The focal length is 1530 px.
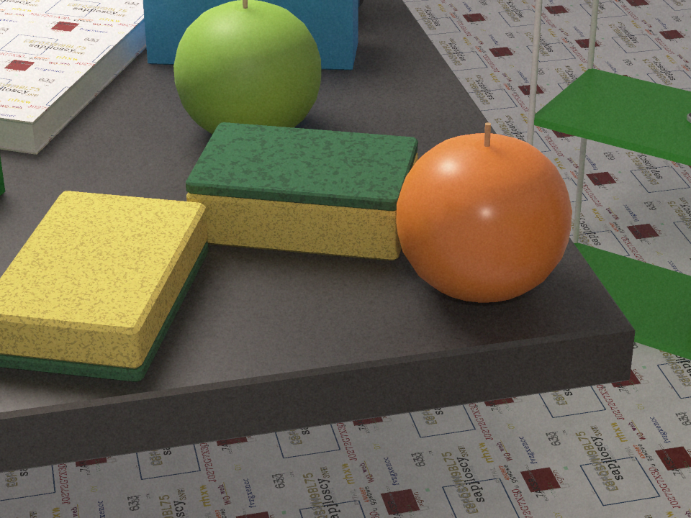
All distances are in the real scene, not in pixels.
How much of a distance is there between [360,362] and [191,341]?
0.074 meters

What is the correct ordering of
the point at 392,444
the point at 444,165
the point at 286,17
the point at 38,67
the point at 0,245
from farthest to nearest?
the point at 392,444 → the point at 38,67 → the point at 286,17 → the point at 0,245 → the point at 444,165

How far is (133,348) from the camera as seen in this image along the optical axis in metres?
0.612

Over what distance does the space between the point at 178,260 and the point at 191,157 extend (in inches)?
5.60

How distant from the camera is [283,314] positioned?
66.4 cm

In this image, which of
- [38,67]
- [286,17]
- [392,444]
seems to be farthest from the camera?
[392,444]

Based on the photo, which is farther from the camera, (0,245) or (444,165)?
(0,245)

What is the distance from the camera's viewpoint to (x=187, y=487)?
1829 mm

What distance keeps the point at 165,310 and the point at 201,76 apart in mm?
165

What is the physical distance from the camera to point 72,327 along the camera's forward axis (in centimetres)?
61.2

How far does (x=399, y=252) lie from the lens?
0.700 metres

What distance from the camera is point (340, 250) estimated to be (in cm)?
70.1

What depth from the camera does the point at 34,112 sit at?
0.793 m

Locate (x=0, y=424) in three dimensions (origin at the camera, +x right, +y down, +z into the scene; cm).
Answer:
(-13.7, 6.6, 60.6)

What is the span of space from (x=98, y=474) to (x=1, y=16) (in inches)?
40.69

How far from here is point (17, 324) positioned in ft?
2.023

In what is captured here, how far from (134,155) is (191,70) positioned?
57 mm

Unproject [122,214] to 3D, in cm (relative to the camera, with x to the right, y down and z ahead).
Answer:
(-10.0, -2.0, 68.7)

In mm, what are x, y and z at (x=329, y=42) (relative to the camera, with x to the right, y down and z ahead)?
(-9, -124, 872)

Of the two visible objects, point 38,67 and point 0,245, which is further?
point 38,67

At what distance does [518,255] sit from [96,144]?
271mm

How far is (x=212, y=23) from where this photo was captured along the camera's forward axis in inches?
30.33
